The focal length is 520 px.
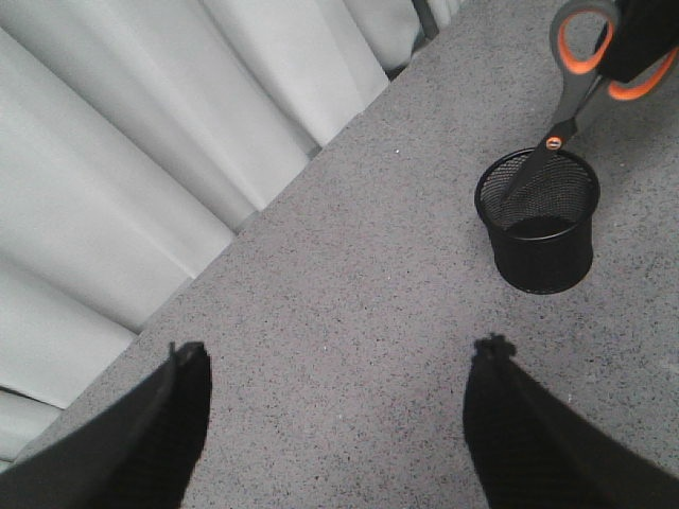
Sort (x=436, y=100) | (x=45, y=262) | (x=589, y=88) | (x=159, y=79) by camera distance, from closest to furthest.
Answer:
(x=589, y=88), (x=159, y=79), (x=45, y=262), (x=436, y=100)

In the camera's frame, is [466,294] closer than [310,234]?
Yes

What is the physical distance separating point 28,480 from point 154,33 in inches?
17.25

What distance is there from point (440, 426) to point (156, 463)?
379 mm

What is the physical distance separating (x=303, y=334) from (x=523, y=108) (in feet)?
1.117

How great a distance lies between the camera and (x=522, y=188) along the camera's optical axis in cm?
43.2

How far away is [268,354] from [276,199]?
7.76 inches

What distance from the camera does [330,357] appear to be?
0.493 meters

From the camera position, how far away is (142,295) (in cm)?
57.7

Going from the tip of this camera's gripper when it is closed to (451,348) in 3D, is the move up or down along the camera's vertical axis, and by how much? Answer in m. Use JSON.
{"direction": "down", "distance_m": 0.067}

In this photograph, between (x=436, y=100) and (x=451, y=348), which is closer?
(x=451, y=348)

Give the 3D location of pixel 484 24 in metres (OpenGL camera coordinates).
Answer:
(0.184, 0.266, -0.673)

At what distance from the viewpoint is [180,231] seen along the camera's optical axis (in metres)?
0.550

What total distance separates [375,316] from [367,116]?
27.5 cm

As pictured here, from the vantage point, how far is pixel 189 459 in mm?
99

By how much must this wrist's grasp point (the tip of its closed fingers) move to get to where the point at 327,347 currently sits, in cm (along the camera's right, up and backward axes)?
(-1.2, -7.6, -38.4)

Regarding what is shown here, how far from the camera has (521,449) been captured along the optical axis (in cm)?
8.6

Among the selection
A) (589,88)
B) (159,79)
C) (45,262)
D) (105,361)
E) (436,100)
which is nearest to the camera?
(589,88)

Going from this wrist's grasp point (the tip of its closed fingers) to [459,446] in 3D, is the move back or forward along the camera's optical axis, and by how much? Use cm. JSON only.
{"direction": "forward", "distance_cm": 29.6}

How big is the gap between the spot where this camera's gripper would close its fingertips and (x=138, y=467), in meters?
0.050

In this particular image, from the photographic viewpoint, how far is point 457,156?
57.3 cm

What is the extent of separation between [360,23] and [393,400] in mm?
436

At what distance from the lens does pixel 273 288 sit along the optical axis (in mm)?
560

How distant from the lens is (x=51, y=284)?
19.95 inches

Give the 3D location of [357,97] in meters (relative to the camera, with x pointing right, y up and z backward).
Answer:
(0.020, 0.166, -0.636)

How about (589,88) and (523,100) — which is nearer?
(589,88)

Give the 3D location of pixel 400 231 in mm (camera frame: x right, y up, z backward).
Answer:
(63, 2, -544)
